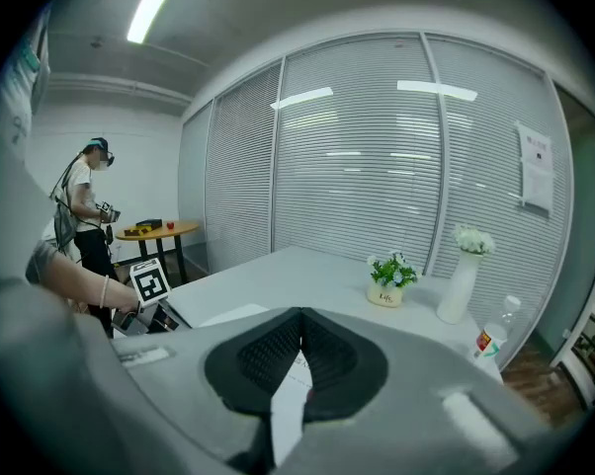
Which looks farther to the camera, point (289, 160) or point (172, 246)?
point (172, 246)

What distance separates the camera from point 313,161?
3.039ft

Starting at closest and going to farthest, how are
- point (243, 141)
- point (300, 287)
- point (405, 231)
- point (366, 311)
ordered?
point (366, 311) → point (300, 287) → point (405, 231) → point (243, 141)

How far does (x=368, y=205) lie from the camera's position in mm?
808

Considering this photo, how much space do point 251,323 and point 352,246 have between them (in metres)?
0.90

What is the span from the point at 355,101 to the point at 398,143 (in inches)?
15.88

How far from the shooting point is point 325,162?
34.92 inches

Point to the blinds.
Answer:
(434,91)

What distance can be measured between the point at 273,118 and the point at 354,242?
1.17 m

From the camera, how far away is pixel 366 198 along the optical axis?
2.645ft

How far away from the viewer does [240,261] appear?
1509 mm

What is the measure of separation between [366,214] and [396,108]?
2.263 feet

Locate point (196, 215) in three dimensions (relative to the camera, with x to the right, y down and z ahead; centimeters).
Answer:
(-147.4, -30.6, 191.7)

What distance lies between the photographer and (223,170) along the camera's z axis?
142.3 centimetres

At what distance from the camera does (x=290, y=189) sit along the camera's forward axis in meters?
1.06

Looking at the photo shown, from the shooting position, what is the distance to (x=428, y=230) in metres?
0.65

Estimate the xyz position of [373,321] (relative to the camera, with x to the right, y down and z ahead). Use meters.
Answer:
(0.223, 0.253, 0.381)

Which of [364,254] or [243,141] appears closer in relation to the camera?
[364,254]

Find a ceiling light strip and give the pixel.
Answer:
[152,7]
